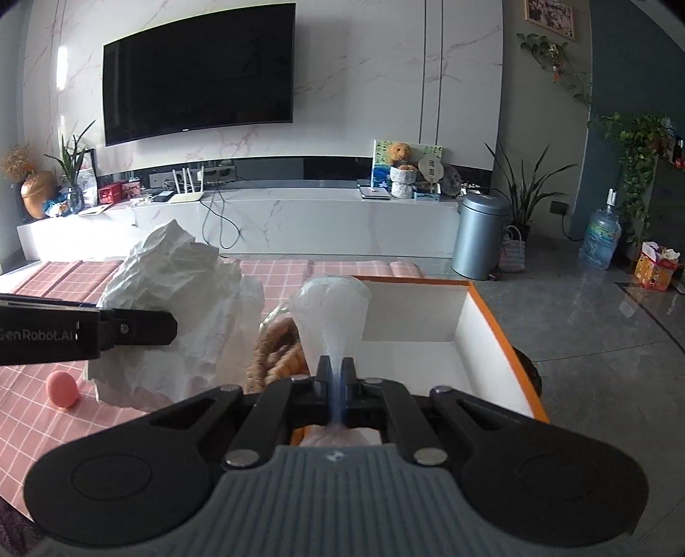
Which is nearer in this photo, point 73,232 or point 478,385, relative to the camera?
point 478,385

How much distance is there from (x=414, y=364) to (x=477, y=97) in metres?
1.72

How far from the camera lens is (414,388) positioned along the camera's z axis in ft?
1.34

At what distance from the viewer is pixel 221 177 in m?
1.68

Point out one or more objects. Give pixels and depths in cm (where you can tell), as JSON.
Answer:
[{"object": "thin translucent plastic bag", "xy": [332, 313]}, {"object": "orange box", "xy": [492, 317]}, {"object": "grey bin", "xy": [482, 240], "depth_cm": 142.9}, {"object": "pink ball", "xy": [62, 389]}]

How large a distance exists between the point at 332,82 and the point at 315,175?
542 millimetres

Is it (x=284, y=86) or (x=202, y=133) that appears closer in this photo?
(x=284, y=86)

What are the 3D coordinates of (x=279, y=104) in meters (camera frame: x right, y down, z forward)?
(-0.301, -0.939, 1.427)

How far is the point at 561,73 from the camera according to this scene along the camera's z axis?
131.9 centimetres

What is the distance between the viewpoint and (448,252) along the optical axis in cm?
171.3

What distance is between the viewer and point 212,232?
1622 mm

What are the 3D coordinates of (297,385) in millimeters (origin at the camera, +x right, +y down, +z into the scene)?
(-13, 30, 96)

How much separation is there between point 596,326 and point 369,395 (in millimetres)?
1655

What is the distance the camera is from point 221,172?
5.506ft

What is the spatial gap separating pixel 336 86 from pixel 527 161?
4.088 ft

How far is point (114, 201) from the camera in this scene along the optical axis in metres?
1.65

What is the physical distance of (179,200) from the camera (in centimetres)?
154.9

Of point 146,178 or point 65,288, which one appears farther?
point 146,178
